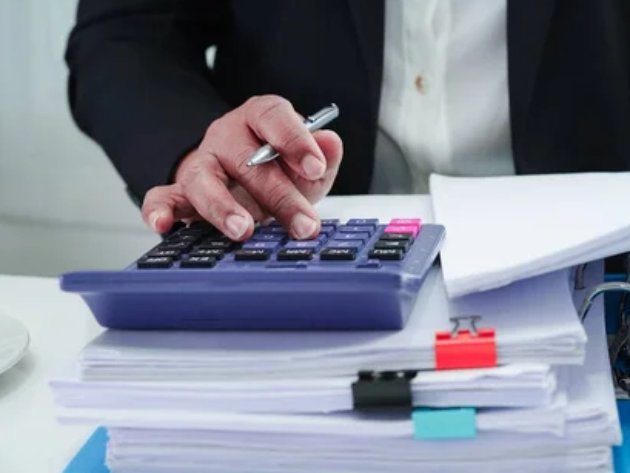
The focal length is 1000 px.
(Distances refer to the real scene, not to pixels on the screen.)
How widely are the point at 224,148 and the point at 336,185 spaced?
0.34m

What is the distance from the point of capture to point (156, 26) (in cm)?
101

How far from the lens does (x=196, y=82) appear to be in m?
0.95

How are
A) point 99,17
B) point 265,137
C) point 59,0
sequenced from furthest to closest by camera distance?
1. point 59,0
2. point 99,17
3. point 265,137

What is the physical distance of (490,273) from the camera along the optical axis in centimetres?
49

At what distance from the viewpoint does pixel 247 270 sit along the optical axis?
50 centimetres

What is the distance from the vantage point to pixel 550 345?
461 mm

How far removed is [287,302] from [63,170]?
5.05ft

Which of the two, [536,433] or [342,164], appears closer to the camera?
[536,433]

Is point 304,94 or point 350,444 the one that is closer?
point 350,444

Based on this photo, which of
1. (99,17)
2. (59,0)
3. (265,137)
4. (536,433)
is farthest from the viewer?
(59,0)

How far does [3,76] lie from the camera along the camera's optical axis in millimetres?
1948

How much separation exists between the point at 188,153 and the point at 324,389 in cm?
38

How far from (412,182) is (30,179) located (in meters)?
1.18

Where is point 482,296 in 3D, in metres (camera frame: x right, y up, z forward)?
(0.09, -0.03, 0.52)

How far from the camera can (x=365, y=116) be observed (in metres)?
0.98

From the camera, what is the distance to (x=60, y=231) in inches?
79.0

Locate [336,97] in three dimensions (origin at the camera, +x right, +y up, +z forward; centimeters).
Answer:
(2, 14, 100)

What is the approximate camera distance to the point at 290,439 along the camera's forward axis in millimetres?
485

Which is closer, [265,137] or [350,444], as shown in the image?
[350,444]

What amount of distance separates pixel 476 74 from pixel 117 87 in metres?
0.34

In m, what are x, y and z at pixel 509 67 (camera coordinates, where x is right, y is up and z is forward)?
(0.18, 0.16, 0.93)

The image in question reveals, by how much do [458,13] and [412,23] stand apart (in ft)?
0.15
